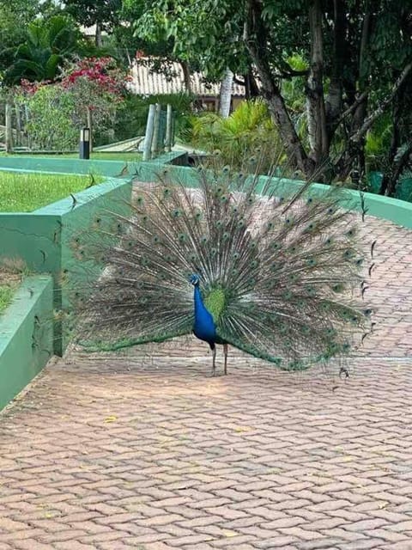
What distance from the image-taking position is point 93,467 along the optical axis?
19.2 feet

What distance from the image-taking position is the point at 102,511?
202 inches

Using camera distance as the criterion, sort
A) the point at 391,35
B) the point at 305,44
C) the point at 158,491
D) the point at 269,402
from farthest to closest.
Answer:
the point at 305,44
the point at 391,35
the point at 269,402
the point at 158,491

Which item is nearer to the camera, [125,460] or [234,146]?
[125,460]

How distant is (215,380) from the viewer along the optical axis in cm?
796

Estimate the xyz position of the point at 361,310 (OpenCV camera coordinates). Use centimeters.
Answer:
(120, 27, 821)

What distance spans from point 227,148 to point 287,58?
15.0 ft

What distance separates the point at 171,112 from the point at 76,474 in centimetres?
1893

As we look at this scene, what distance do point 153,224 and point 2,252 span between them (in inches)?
52.5

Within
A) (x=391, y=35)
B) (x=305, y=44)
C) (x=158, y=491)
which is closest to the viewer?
(x=158, y=491)

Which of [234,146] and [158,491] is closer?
[158,491]

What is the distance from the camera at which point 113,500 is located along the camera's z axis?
529 centimetres

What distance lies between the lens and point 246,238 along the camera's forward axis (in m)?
8.17

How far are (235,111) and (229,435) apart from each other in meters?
17.9

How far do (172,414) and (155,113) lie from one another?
14036 mm

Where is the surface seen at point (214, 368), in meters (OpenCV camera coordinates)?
(0.06, 0.71, 8.17)

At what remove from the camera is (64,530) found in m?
4.88

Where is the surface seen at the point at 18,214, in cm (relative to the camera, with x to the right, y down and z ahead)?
(-152, -49, 863)

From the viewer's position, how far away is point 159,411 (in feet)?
23.1

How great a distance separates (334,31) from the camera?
2028 cm

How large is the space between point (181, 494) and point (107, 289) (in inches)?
117

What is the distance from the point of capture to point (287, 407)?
7.20m

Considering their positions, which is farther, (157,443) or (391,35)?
(391,35)
